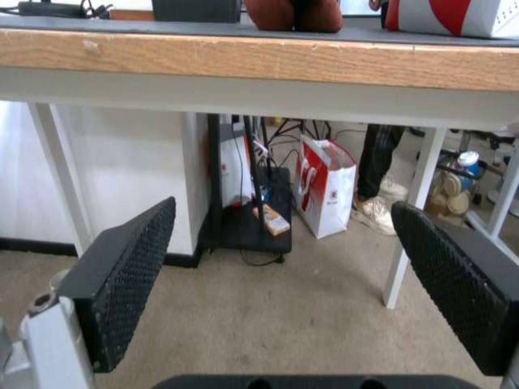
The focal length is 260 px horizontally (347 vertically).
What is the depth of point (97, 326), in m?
0.065
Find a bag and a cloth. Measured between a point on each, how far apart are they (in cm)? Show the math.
Bag: at (325, 168), depth: about 126.2 cm
Cloth: at (383, 138), depth: about 130.7 cm
Gap across the image: about 32.2 cm
Depth gap = 130.7 - 126.2 = 4.5 cm
Total distance = sqrt(gap across the image^2 + depth gap^2) = sqrt(32.2^2 + 4.5^2) = 32.5 cm
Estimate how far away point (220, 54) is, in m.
0.214
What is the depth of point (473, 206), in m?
1.740
